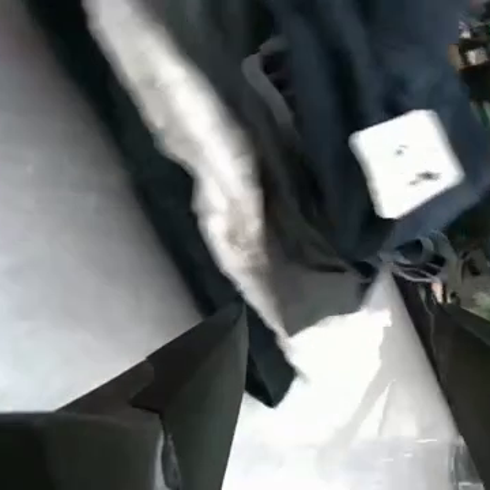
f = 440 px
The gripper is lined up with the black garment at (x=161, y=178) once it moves three inches to the left and one inch up.
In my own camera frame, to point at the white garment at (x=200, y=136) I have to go up.
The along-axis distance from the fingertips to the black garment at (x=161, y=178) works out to five inches.
